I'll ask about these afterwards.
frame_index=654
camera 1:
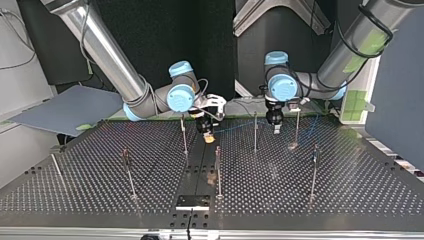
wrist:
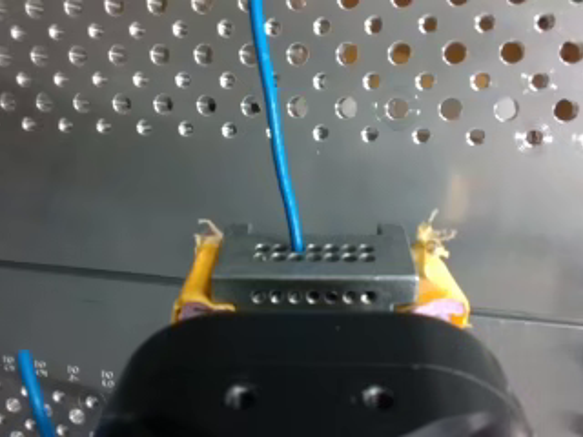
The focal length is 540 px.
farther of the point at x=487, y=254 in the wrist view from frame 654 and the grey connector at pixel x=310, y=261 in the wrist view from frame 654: the point at x=487, y=254 in the wrist view from frame 654
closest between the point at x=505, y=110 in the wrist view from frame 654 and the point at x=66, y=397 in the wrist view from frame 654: the point at x=505, y=110 in the wrist view from frame 654
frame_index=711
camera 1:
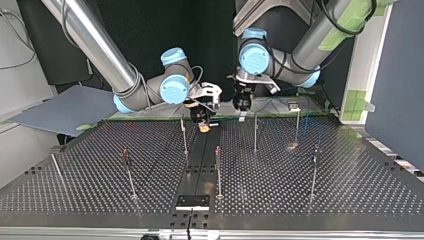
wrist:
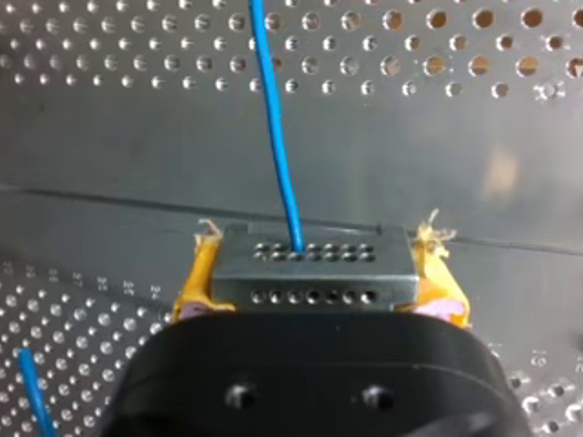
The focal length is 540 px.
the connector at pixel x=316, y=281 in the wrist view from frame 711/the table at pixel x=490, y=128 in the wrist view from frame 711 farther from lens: the table
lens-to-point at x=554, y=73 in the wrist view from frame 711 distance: 231 mm
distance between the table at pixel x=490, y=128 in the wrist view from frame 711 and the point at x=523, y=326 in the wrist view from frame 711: 96 mm
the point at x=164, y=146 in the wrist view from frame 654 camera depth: 242 mm
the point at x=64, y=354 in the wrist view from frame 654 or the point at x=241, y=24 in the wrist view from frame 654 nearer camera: the point at x=241, y=24 in the wrist view from frame 654
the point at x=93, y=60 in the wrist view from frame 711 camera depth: 319 mm
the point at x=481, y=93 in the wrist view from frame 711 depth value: 243 mm
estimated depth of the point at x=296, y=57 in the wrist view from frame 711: 273 mm
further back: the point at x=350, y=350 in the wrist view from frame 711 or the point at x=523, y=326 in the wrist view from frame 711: the point at x=523, y=326 in the wrist view from frame 711
